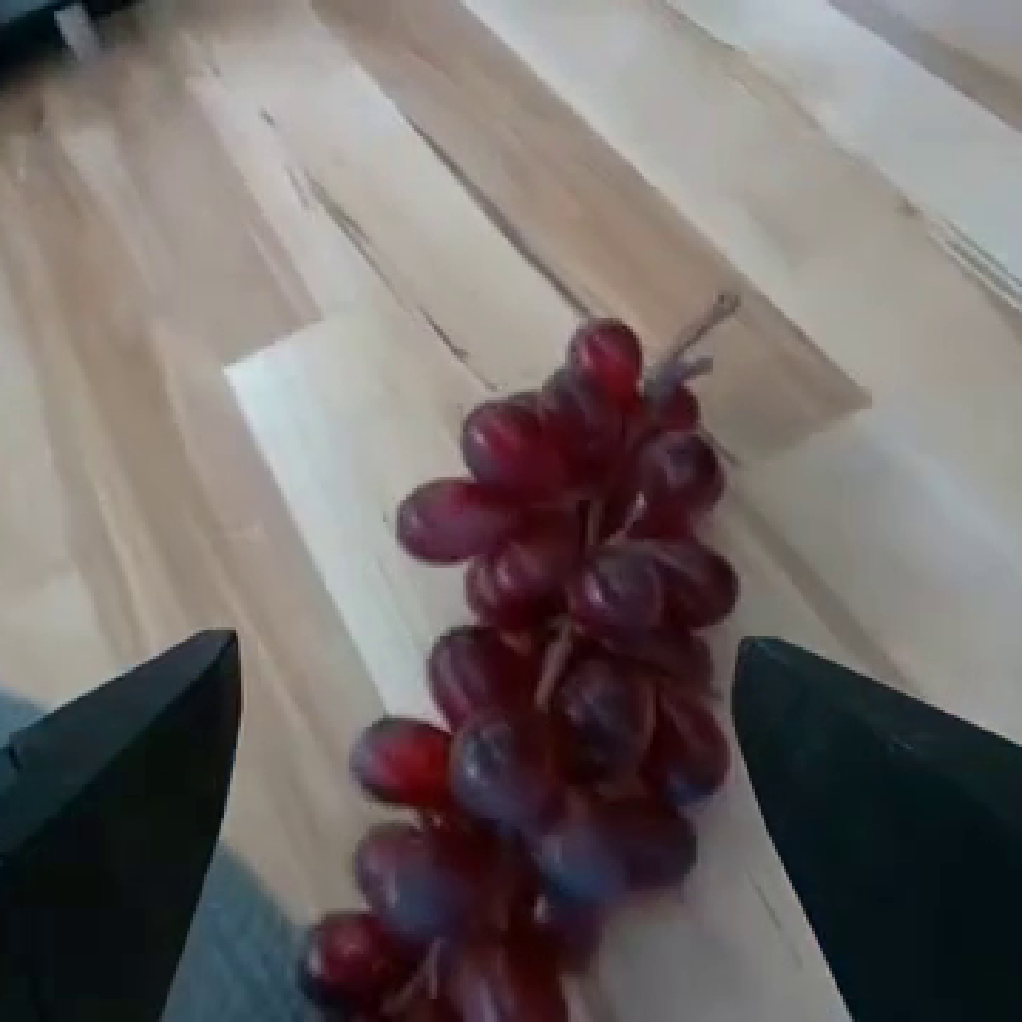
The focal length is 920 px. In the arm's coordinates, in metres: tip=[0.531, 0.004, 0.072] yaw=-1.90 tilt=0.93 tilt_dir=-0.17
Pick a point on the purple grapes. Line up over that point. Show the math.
Purple grapes: at (566, 668)
Where the gripper would land: (545, 778)
Error right in the image ~ 0.005 m
Error up in the image ~ 0.021 m
Image right, in the arm's axes = (cos(yaw), sin(yaw)) = (cos(-1.90), sin(-1.90)) = (-0.323, -0.946)
Image up, in the arm's axes = (-sin(yaw), cos(yaw)) = (0.946, -0.323)
Move = error right * image right + error up * image up = 0.005 * (-0.323, -0.946) + 0.021 * (0.946, -0.323) = (0.018, -0.012) m
New position = tip + move = (0.531, 0.004) + (0.018, -0.012) = (0.549, -0.008) m
Distance to move = sqrt(0.018**2 + (-0.012)**2) = 0.022 m
Lined up already (within 0.02 m)? 0.022 >= 0.02, so no
